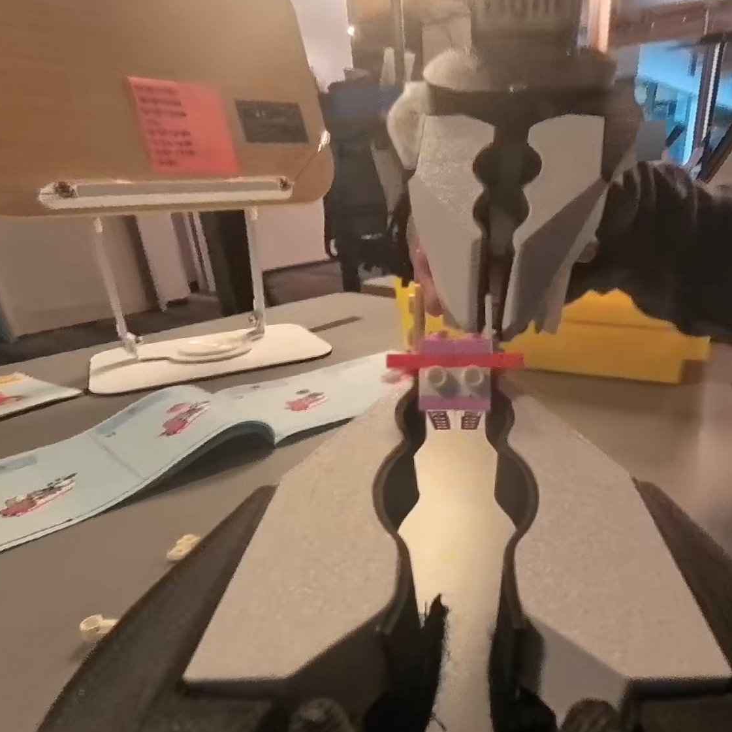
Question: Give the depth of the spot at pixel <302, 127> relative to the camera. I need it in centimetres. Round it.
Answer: Around 63 centimetres.

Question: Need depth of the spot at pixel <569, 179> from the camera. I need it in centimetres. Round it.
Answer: Around 16 centimetres.

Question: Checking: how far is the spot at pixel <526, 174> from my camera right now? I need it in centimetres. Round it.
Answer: Around 18 centimetres.

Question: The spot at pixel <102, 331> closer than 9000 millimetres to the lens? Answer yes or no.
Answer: Yes.

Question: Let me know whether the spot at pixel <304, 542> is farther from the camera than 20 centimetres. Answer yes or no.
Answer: No.

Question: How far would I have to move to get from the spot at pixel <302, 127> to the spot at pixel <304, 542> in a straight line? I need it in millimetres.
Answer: Around 615 millimetres.

